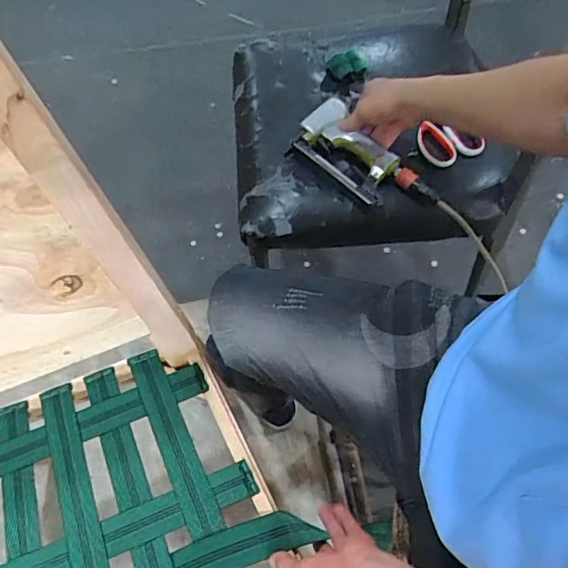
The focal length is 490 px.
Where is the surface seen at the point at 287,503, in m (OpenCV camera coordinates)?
(0.008, 0.450, 0.995)

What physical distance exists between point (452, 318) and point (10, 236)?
0.46 metres

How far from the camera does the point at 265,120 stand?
33.67 inches

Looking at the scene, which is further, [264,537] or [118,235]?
[264,537]

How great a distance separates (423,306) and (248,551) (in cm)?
36.7

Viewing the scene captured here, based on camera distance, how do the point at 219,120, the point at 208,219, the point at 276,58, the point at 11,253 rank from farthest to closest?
the point at 219,120 > the point at 208,219 > the point at 276,58 > the point at 11,253

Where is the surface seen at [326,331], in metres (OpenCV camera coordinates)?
(0.051, 0.057, 0.577)

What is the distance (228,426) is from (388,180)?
0.45 meters

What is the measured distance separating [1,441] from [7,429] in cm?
1.8

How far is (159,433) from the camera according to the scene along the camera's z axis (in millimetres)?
671

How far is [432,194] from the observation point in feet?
2.46

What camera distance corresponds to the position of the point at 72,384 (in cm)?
71.7

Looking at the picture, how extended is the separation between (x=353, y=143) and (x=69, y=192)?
481mm

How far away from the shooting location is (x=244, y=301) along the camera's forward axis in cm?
62.1

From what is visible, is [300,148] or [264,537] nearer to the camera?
[264,537]

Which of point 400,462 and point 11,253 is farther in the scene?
point 400,462

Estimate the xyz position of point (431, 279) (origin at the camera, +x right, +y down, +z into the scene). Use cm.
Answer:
(36.6, -1.2, 120.8)

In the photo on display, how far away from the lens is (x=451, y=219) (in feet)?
2.57

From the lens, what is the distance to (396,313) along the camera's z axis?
0.55m

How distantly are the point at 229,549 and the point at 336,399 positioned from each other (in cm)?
23.4

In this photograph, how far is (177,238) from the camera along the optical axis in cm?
134.6

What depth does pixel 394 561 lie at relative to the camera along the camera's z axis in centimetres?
48.9

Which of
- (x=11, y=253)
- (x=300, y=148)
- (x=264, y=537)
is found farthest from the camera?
(x=300, y=148)
